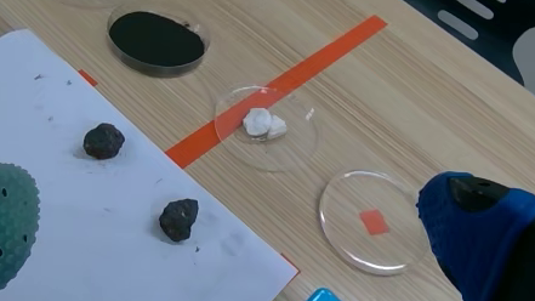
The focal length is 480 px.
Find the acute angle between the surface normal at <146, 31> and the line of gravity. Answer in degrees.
3 deg
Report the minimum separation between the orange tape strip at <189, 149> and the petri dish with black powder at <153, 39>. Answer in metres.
0.05 metres
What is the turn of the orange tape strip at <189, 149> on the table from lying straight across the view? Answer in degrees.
49 deg
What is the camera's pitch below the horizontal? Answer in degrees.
50 deg
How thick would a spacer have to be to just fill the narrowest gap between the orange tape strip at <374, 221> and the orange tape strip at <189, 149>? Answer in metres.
0.12 metres
